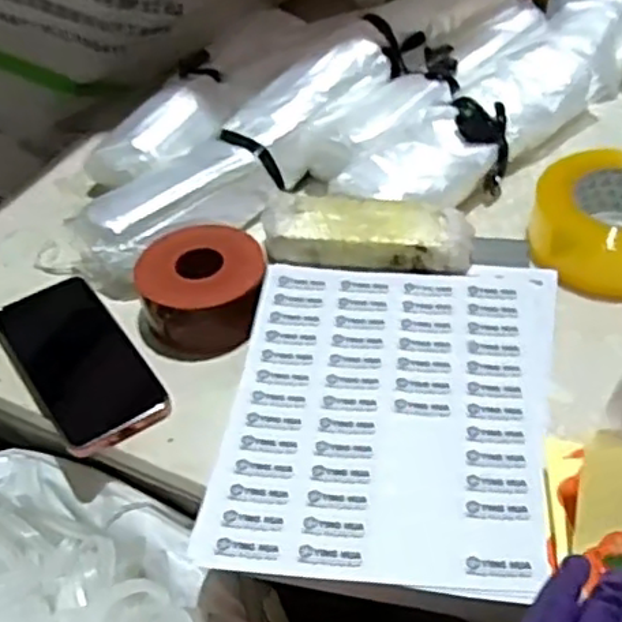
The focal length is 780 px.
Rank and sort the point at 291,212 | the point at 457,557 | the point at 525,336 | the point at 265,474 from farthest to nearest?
1. the point at 291,212
2. the point at 525,336
3. the point at 265,474
4. the point at 457,557

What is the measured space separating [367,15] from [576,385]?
0.467m

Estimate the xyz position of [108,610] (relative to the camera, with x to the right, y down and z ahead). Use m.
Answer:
(-0.141, 0.209, 0.534)

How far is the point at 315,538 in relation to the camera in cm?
44.7

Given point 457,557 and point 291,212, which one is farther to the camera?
point 291,212

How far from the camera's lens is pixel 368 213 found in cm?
62.3

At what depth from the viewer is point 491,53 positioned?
797 millimetres

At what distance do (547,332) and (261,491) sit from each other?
23.4cm

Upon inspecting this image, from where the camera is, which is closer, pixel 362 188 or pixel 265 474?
pixel 265 474

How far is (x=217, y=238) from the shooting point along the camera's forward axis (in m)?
0.634

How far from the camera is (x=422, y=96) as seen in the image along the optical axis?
76.0 cm

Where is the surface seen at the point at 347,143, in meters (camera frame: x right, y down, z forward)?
(0.033, -0.143, 0.704)

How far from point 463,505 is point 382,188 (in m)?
0.296

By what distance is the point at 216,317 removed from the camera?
582mm

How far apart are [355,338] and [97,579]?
250mm

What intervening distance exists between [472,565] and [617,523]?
0.100 m

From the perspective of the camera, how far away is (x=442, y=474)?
473 millimetres

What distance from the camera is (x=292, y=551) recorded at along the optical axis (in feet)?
1.449

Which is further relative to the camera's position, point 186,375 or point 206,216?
point 206,216

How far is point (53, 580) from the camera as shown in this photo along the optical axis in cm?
58.4

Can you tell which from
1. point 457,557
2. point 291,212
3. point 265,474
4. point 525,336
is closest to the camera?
point 457,557

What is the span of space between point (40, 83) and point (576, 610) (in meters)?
0.810

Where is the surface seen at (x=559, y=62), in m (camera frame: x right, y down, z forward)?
(0.245, -0.241, 0.788)
